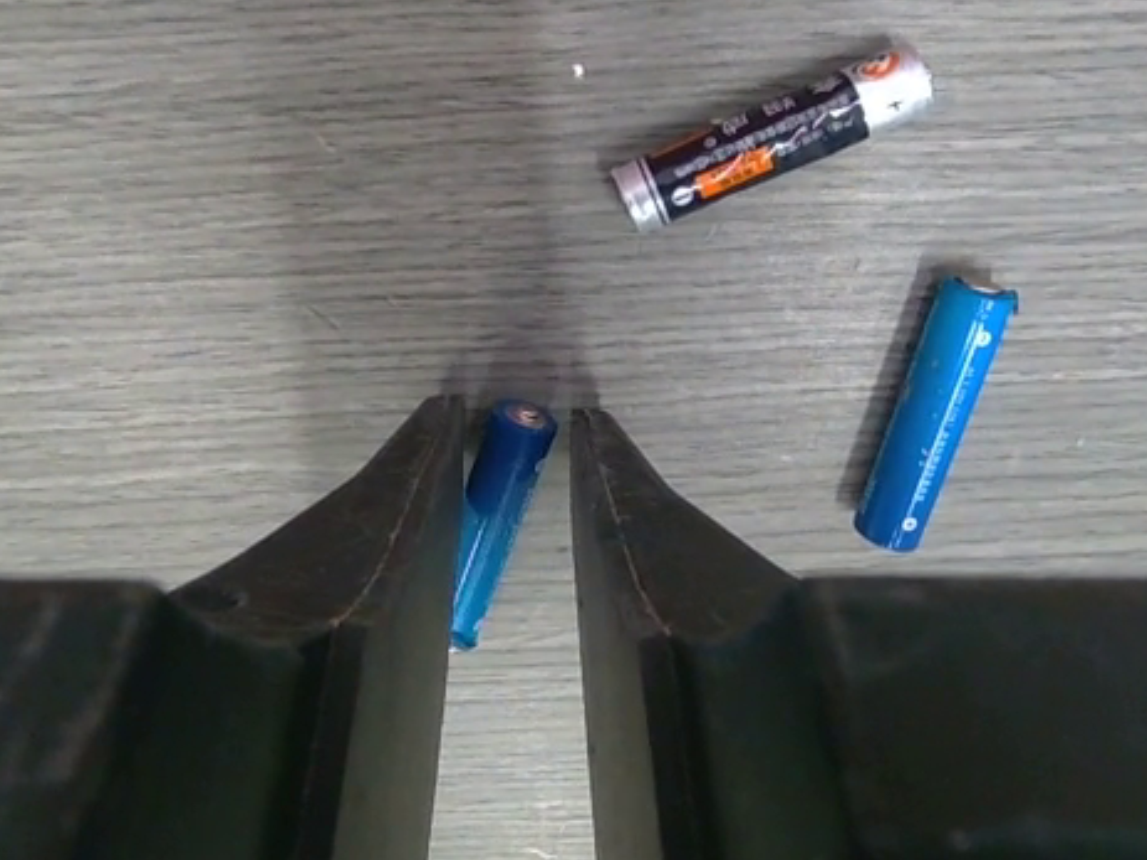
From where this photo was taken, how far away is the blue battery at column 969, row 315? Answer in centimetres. 13.6 centimetres
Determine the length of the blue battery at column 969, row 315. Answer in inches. 1.7 inches
